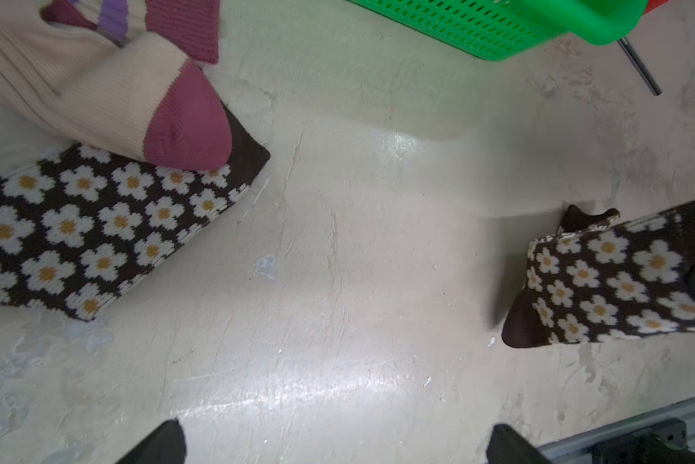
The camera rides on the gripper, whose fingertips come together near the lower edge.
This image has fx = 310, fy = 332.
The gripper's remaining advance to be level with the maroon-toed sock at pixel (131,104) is 11.8 cm.
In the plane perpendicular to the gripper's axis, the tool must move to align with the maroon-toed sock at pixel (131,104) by 11.3 cm left and 8.6 cm up.
